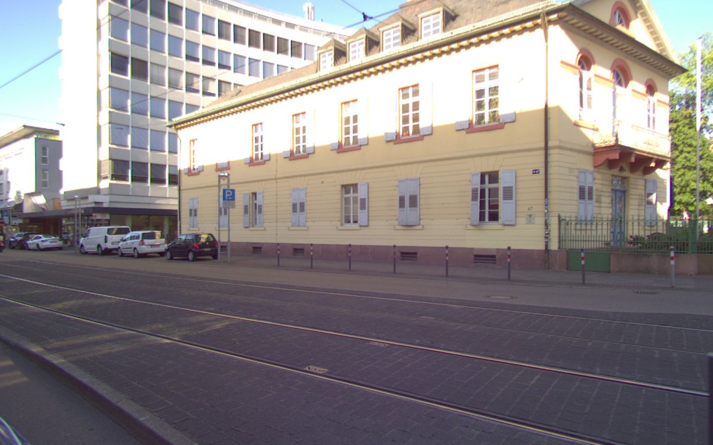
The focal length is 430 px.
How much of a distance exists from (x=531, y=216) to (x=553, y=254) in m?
1.52

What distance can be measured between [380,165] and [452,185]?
375 cm

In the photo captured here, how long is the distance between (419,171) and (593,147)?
6742mm

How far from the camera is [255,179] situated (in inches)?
1006

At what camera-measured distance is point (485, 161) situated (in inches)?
661

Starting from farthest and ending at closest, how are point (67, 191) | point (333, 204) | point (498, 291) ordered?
point (67, 191), point (333, 204), point (498, 291)

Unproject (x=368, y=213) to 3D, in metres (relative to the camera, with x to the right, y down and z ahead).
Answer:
(0.58, -0.42, 20.31)

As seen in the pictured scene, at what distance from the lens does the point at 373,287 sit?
11.4 m

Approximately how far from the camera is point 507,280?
1282cm

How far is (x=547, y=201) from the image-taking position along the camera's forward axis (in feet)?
50.1

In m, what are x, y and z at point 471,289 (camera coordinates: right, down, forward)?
(2.95, 1.67, 11.01)

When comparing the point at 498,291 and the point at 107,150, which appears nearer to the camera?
the point at 498,291

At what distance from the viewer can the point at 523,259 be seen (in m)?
15.8

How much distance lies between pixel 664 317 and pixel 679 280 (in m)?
6.51

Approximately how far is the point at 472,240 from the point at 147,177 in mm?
35477

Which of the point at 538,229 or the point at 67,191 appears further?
the point at 67,191

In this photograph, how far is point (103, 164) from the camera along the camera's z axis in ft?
133

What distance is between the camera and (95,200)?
1468 inches

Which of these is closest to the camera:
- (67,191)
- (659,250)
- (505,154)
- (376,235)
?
(659,250)

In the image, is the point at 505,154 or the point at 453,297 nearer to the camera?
the point at 453,297

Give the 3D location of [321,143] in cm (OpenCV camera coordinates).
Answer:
(-181, -399, 2232)

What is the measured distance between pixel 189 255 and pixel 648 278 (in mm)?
19935

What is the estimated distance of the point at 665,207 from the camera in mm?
20216
